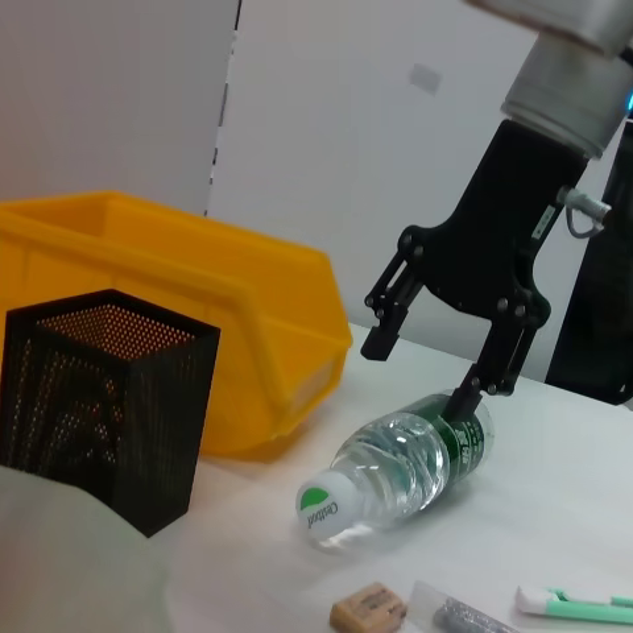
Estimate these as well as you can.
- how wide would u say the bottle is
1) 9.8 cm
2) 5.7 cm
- 2
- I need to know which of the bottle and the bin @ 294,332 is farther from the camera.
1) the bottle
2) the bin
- 2
